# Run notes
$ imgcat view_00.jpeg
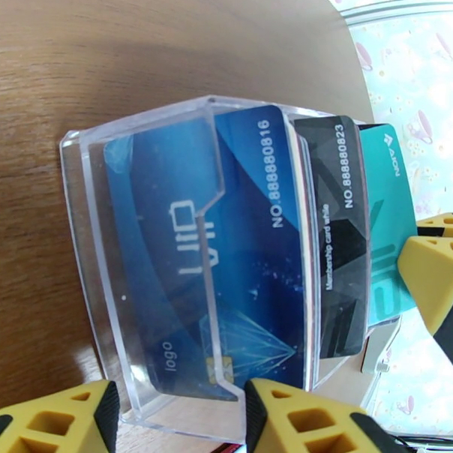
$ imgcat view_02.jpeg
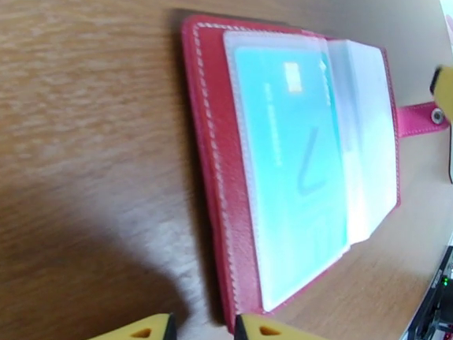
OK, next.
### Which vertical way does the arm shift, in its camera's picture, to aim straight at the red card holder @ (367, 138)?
Up.

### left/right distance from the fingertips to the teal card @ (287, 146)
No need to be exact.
Right by 24 mm.

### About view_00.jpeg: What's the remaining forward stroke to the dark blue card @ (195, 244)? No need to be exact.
9 mm.

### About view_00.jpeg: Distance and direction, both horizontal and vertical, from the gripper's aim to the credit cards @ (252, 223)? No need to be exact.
Right by 13 mm, then up by 54 mm.

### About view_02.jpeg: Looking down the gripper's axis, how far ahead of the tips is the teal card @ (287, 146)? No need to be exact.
43 mm.

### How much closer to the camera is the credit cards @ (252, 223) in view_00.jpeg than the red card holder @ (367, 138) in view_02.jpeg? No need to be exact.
79 mm.

